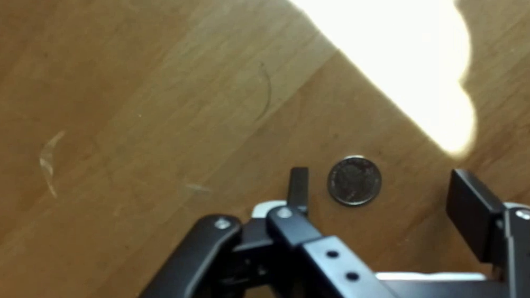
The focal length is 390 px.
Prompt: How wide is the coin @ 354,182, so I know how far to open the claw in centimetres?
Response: ~2.4 cm.

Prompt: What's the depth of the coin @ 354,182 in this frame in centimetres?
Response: ~17.6 cm.

